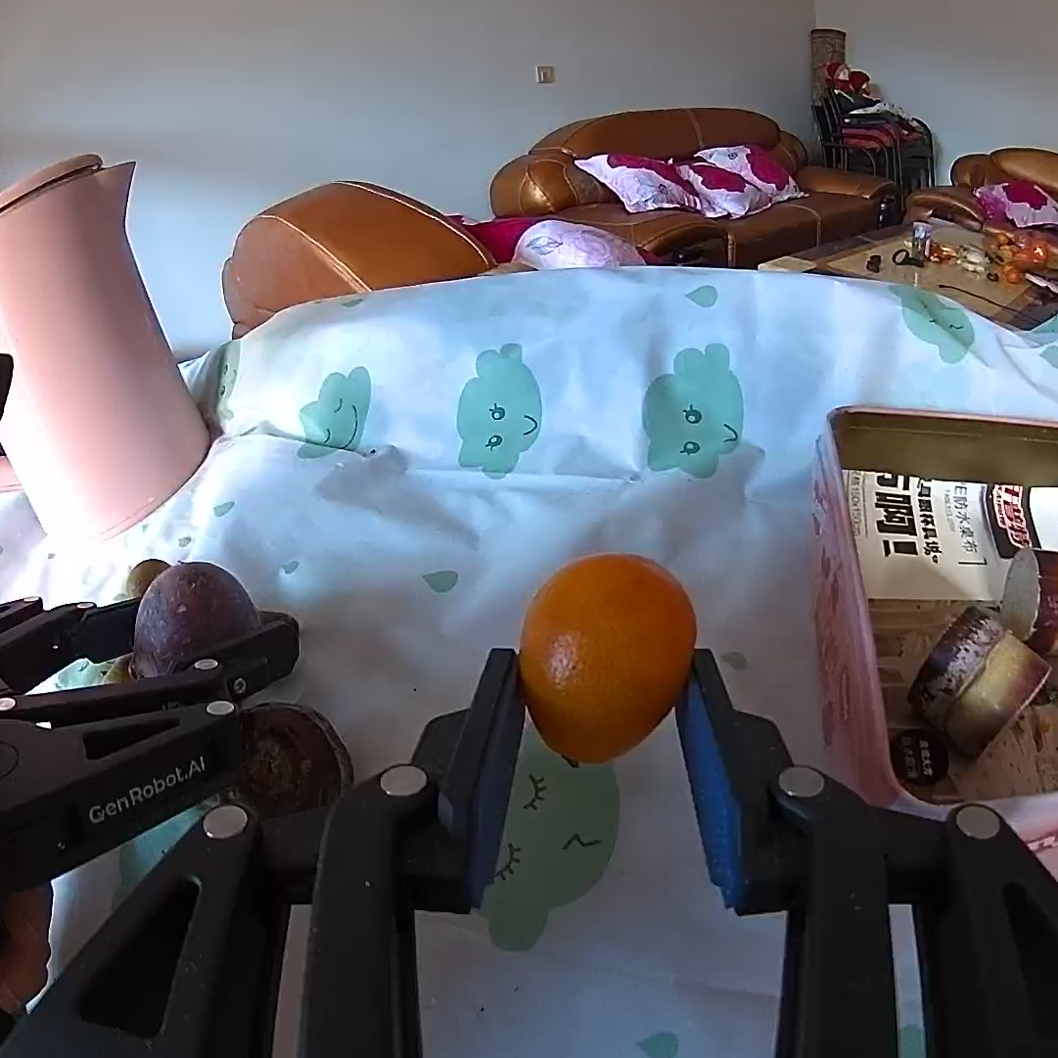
* **nearer of the orange near (607, 643) and the kettle:** the orange
* **the orange near (607, 643) breadth:** 0.033 metres
* **distance from the orange near (607, 643) to the kettle near (101, 436):** 0.322 metres
